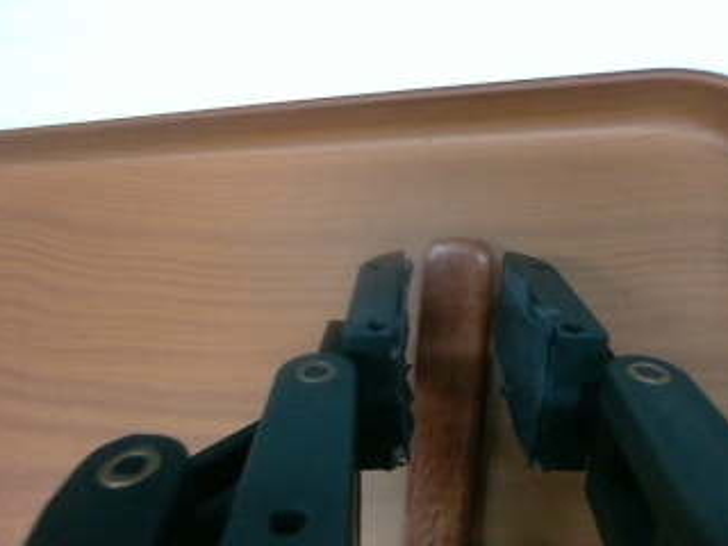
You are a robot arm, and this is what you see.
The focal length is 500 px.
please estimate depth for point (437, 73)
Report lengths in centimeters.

14.5cm.

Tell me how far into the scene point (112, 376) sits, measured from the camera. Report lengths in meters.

0.146m.

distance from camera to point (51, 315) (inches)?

6.4in.

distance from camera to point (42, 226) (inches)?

7.0in.

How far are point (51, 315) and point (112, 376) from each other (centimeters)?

3.6cm.

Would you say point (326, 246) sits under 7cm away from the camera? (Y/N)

N.

